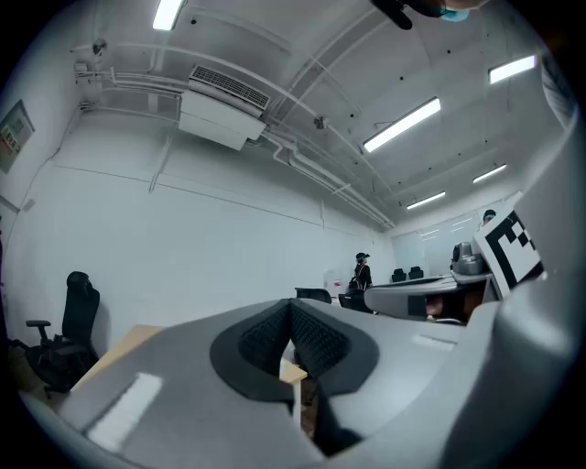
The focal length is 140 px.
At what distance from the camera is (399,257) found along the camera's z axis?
4.412 m

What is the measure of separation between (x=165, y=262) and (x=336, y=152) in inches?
143.68

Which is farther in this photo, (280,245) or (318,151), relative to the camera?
(318,151)

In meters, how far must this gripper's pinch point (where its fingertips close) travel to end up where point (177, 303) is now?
1.500

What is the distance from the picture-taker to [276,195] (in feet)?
6.992

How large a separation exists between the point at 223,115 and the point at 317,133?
6.115 ft

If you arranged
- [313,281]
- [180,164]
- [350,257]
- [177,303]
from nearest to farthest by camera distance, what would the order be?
[177,303], [180,164], [313,281], [350,257]

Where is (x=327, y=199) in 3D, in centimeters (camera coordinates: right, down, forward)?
(80.8, -76.3, 306.5)

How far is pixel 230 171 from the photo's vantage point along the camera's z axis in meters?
1.736

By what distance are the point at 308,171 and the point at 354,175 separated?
1522 millimetres

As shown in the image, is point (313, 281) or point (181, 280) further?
point (313, 281)

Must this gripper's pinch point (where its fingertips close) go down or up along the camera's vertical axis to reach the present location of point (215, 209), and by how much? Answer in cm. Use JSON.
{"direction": "up", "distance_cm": 32.3}

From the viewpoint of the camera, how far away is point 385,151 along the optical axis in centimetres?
268.7

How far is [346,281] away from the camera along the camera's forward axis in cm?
261.2

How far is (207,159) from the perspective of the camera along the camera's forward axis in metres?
1.559

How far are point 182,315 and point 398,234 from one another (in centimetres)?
632.4

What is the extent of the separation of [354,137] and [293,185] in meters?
1.640

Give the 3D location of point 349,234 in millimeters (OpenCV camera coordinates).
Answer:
(1404, 40, 3242)

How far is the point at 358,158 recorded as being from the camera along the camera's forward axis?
3.086m

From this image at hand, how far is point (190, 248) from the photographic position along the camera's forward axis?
1203 mm

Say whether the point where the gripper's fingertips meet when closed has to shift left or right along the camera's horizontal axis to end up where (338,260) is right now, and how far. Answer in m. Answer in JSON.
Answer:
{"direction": "right", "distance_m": 0.909}

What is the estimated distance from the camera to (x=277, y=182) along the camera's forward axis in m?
2.243

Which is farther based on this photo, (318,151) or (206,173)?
(318,151)

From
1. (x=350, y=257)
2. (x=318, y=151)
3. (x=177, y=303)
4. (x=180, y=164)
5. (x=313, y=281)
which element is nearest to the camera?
(x=177, y=303)

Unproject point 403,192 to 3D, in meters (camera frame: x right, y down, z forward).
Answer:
(3.792, -1.353, 3.872)

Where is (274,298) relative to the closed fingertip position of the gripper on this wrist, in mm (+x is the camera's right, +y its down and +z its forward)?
(-227, 758, 1489)

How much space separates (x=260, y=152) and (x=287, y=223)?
1372mm
